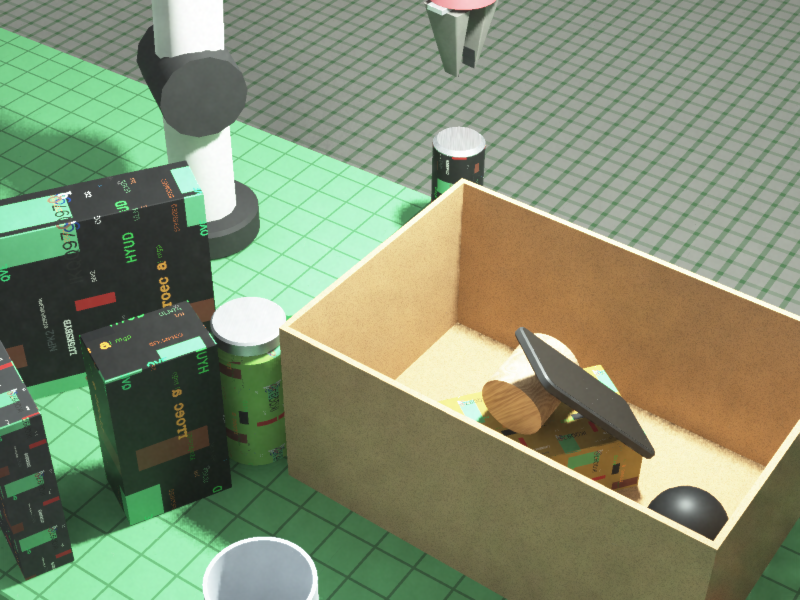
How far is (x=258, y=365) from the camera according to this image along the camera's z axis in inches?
43.14

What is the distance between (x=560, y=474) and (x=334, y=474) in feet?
0.807

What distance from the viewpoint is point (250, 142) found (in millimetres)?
1577

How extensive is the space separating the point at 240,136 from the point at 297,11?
179.3cm

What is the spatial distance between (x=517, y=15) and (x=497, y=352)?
7.052 feet

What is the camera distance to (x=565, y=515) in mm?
967

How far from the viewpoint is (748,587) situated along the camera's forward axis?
41.66 inches

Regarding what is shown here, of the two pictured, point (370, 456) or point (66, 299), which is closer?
point (370, 456)

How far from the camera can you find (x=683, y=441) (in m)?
1.200

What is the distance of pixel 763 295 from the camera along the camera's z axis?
2463mm

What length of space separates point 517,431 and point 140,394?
311mm

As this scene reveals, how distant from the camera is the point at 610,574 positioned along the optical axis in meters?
0.972

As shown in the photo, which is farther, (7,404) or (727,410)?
(727,410)

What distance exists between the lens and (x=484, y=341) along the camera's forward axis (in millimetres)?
1302

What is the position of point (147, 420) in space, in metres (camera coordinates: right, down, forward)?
(-0.200, 0.096, 1.061)

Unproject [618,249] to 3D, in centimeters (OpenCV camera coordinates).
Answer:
(18.8, -4.3, 114.8)

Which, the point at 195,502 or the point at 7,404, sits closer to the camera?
the point at 7,404
